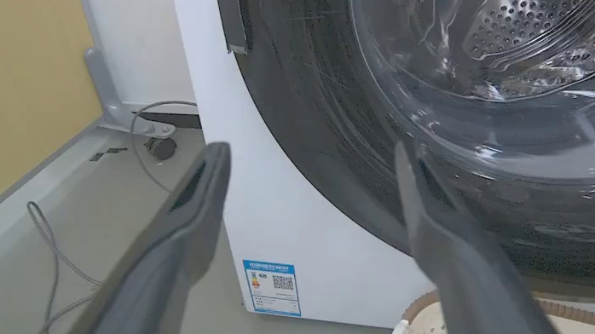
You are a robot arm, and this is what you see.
(1) Camera-wise, the washing machine at 258,207 or the door at 291,89, which is closer?
Solution: door
(2) When you look at this picture and think about how far things are from the camera, which would you say is nearer, point 381,32 or point 143,43?
Solution: point 381,32
(3) From where this photo was taken, how far away is the steel drum at 546,3, in centimetres?
Solution: 33.5
(4) How far is the steel drum at 546,3 from the washing machine at 258,207, in centimetres?
Solution: 35.6
